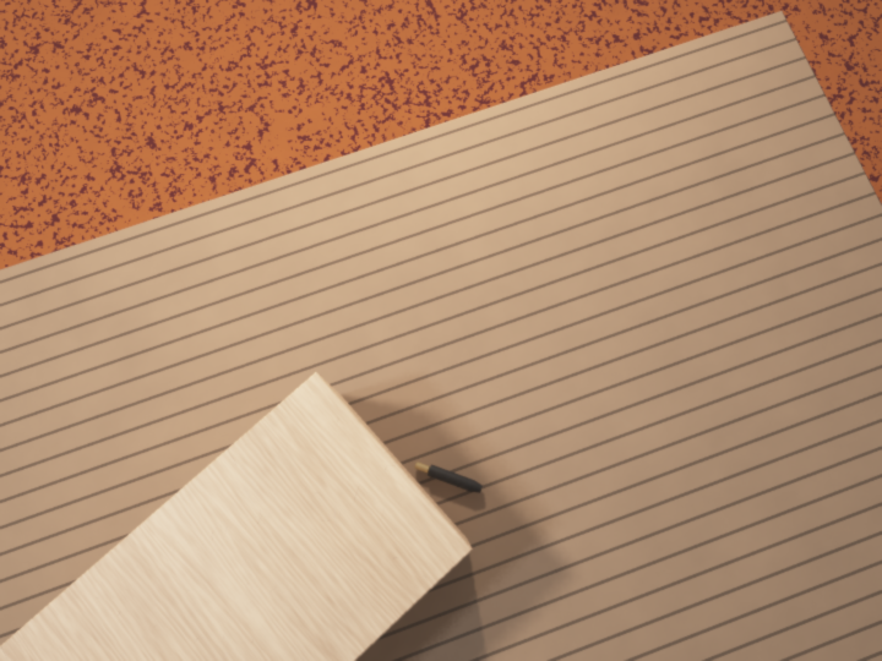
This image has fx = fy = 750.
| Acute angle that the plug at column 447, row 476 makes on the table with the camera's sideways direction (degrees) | 20 |
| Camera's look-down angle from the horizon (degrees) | 78 |
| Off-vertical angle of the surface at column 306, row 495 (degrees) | 90 |
